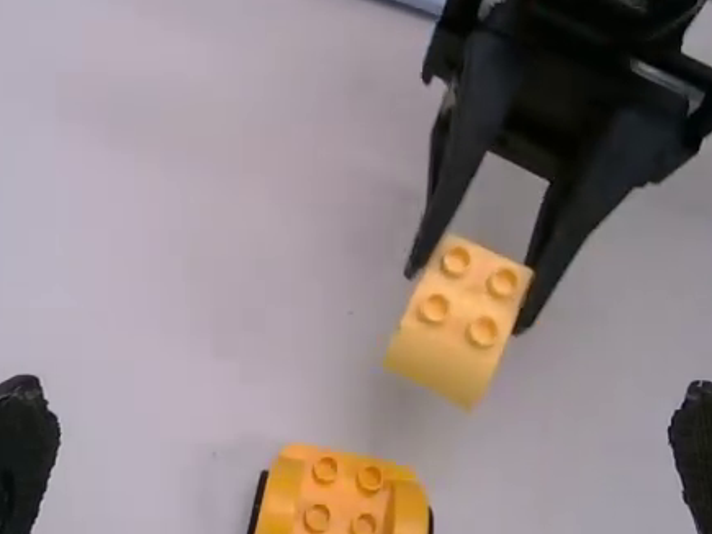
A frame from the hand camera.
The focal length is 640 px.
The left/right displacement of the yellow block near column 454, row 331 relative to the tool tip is 28 mm to the right.
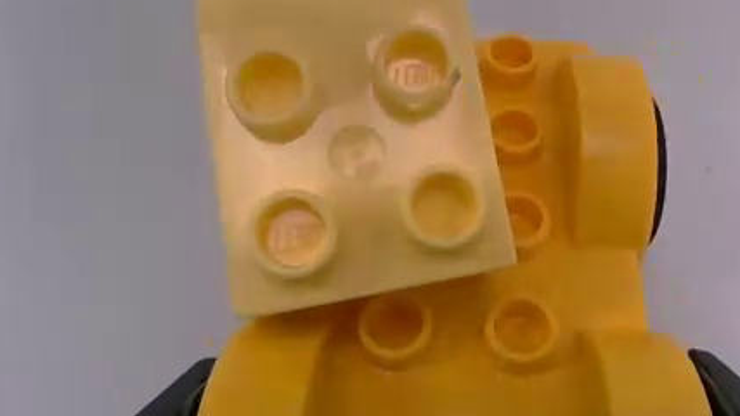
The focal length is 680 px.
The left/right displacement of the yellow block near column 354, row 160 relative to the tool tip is 12 mm to the left.
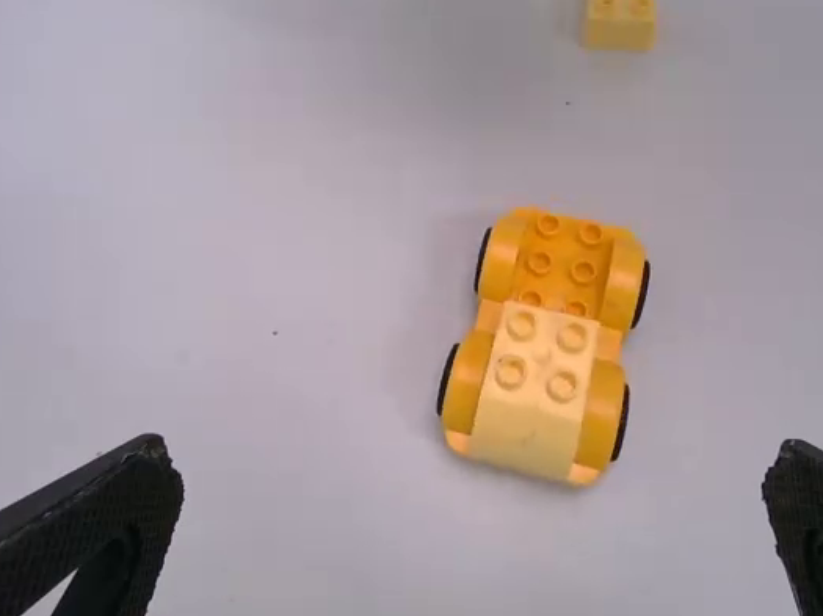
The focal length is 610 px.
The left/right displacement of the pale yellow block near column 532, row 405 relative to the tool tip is 19 mm to the right.
